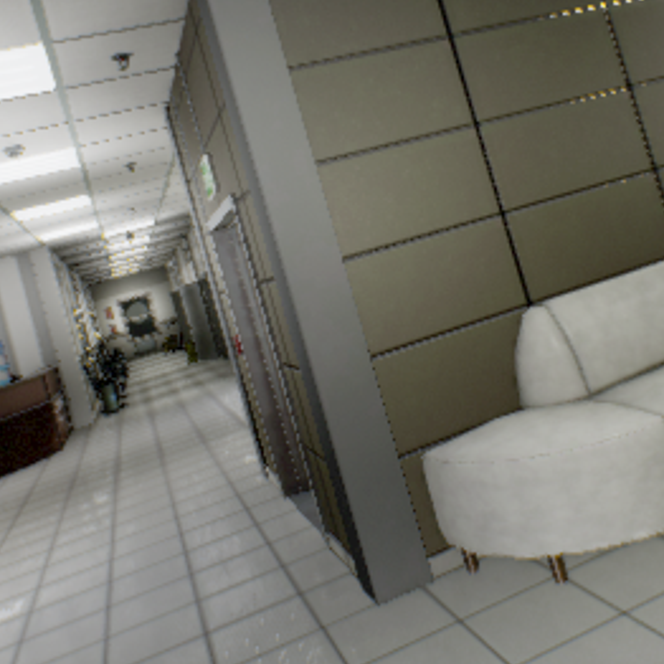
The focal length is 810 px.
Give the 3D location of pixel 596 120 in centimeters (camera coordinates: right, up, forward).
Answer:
(150, 120, 436)

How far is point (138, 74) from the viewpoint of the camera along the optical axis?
5.73m

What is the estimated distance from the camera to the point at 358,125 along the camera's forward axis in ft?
13.2

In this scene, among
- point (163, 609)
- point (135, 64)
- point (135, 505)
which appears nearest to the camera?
point (163, 609)

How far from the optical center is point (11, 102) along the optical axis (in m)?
5.59

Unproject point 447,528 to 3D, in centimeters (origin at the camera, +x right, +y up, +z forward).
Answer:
(56, -90, 406)

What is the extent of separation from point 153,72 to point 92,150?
2354mm

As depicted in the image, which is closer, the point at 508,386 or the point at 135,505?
the point at 508,386

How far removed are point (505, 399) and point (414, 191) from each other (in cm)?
117

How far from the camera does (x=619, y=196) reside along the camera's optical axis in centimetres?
440

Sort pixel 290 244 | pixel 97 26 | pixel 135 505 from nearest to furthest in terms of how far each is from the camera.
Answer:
pixel 290 244, pixel 97 26, pixel 135 505

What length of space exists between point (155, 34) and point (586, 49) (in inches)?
104

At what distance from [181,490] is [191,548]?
1896 millimetres

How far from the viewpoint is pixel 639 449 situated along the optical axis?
3.48 m

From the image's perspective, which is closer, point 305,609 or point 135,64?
point 305,609

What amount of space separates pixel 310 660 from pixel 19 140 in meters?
4.88

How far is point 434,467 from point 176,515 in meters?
3.47

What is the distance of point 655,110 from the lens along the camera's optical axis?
14.6ft

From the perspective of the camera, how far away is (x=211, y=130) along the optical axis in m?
5.00

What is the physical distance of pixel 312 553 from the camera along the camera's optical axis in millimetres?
5051

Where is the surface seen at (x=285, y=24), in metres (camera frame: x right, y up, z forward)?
(-0.24, 1.57, 3.93)

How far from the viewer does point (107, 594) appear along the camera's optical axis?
18.1ft
